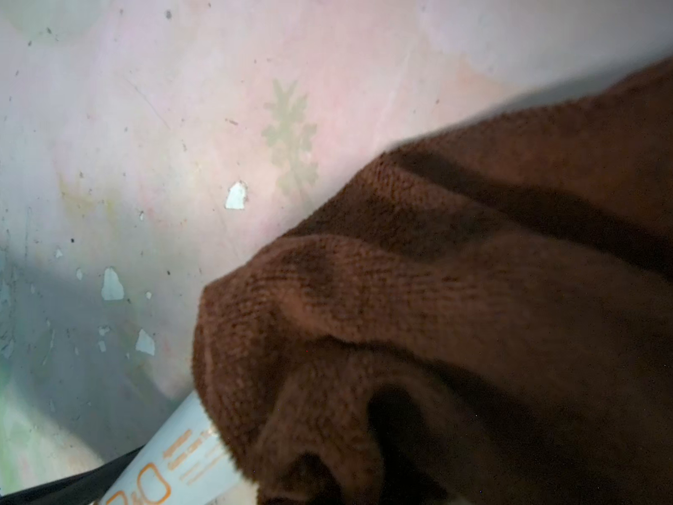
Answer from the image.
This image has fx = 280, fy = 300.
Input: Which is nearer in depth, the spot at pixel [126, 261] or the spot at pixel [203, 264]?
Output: the spot at pixel [203, 264]
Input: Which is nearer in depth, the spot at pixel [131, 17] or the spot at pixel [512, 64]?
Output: the spot at pixel [512, 64]
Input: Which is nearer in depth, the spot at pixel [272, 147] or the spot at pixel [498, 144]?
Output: the spot at pixel [498, 144]
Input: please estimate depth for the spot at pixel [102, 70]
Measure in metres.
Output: 0.143 m
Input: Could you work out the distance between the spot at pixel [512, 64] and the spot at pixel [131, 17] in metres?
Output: 0.156 m
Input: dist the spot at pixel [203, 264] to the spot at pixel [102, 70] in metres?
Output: 0.103 m
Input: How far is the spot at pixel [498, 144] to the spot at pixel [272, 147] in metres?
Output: 0.075 m
